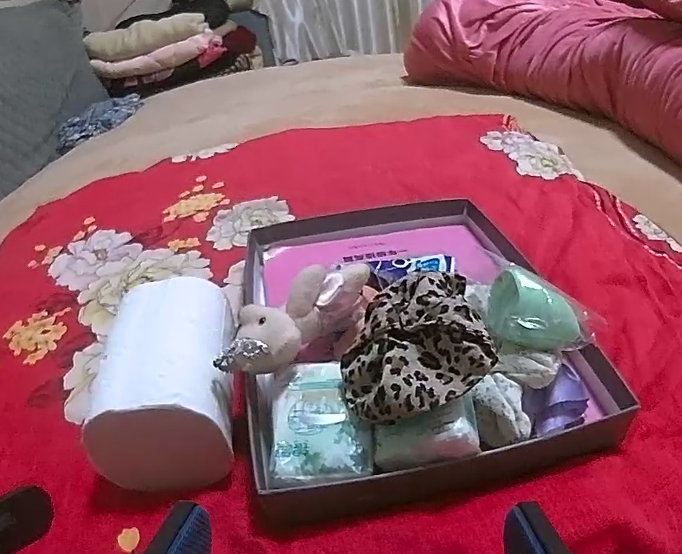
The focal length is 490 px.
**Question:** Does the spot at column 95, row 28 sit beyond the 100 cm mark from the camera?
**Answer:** yes

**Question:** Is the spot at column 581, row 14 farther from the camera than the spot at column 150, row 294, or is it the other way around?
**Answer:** the spot at column 581, row 14

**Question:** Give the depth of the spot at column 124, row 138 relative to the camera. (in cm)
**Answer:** 117.3 cm

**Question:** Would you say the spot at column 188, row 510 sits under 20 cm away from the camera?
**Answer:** yes

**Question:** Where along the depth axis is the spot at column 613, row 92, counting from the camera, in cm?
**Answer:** 79.2 cm

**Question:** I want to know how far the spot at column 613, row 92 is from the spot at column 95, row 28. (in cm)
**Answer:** 256.0 cm

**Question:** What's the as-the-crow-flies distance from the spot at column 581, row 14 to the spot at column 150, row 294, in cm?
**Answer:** 108.0 cm

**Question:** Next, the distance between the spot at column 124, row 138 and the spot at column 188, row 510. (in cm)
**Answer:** 127.2 cm

